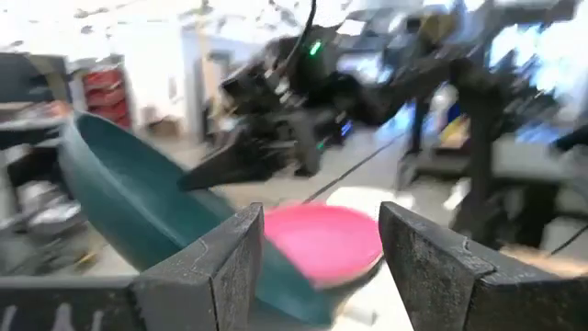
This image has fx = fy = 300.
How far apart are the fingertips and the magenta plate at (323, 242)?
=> 332 mm away.
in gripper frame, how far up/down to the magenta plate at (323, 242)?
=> It's 191 mm down in the gripper's frame.
